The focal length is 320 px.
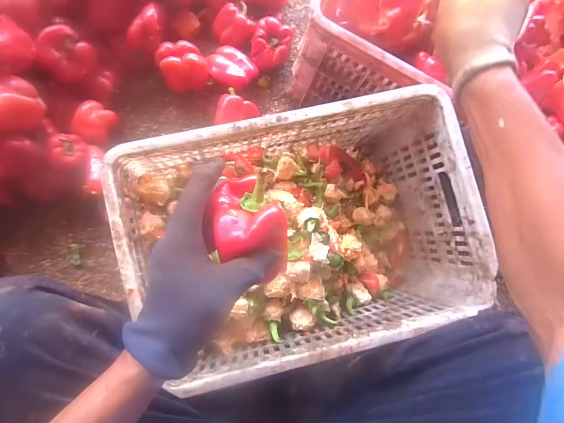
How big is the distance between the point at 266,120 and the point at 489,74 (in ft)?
0.846

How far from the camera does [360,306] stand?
61.0 cm

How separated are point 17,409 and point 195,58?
24.18 inches

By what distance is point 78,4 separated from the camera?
0.597 m

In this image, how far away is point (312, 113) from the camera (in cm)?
47.3

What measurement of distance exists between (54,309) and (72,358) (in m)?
0.053

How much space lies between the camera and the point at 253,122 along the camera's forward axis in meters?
0.457

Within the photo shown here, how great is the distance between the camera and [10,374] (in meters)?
0.278

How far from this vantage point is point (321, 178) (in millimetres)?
590

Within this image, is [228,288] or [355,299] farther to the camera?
[355,299]

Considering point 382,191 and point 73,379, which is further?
point 382,191

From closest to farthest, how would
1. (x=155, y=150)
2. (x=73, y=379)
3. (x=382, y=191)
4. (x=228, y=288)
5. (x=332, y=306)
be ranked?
(x=228, y=288), (x=73, y=379), (x=155, y=150), (x=332, y=306), (x=382, y=191)

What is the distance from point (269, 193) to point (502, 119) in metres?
0.306

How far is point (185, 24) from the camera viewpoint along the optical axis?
2.265 ft

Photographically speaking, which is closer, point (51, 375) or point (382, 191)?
point (51, 375)

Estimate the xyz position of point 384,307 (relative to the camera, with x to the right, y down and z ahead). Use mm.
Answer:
(179, 169, 588)

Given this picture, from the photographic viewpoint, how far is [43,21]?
0.562 meters

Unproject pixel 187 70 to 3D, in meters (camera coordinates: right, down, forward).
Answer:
(-0.191, -0.284, 0.639)

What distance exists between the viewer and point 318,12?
48.9cm

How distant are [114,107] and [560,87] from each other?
0.803 m

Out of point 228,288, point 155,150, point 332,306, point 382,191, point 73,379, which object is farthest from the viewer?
point 382,191

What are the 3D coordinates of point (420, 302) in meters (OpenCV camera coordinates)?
(0.231, 0.155, 0.571)

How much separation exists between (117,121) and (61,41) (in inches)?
6.75
